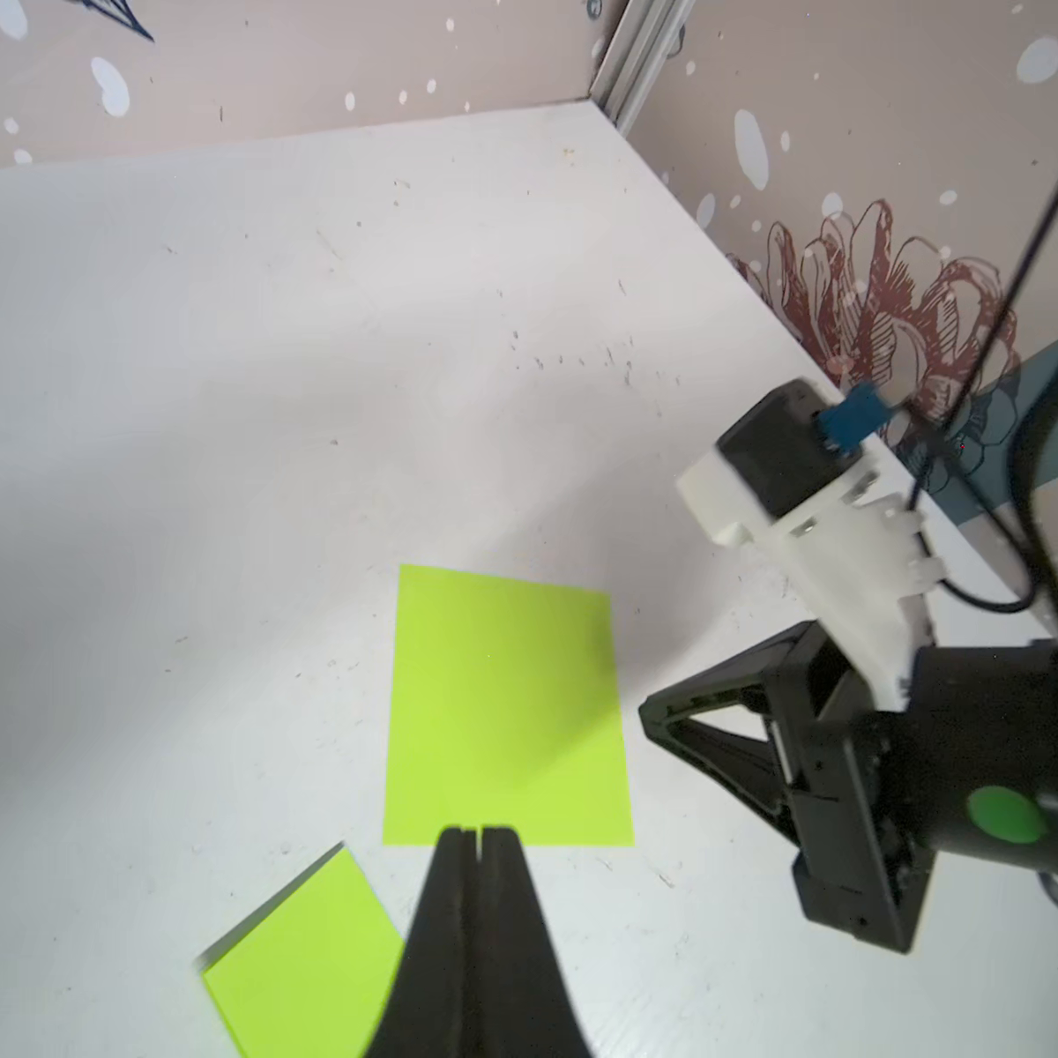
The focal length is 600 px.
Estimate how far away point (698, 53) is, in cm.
54.8
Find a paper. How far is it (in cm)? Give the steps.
Pixel: (508, 729)
Edge pixels: (391, 705), (618, 706)
Size in the image = √((618 - 391)² + (706 - 705)²) = 227 px
Actual size ≈ 11.5 cm
Depth = focal length · actual size / size in the image = 600 · 11.5 / 227 = 30.4 cm
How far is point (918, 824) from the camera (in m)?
0.17
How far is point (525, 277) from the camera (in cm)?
42.6
